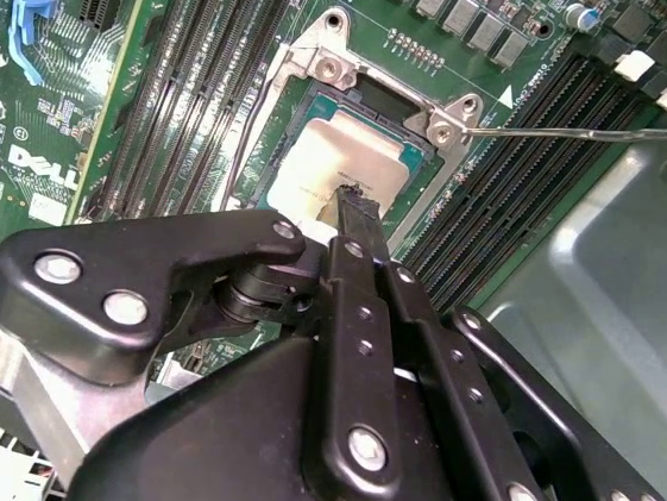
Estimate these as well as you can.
1. Please identify which of the surface at [299, 319] and the surface at [182, 35] is nearest the camera.
The surface at [299, 319]
2. depth from camera for the surface at [238, 257]
Write numbers in words.
Four inches
3. distance camera the surface at [441, 43]
Write numbers in words.
Six inches
4. Which one is closer up, the surface at [397, 389] or the surface at [593, 54]?
The surface at [397, 389]
5. distance from camera to the surface at [565, 480]? Write numbers in words.
Four inches
6. How far apart, point to point, are the surface at [441, 43] and the surface at [299, 319]? Write numbers in words.
Four inches
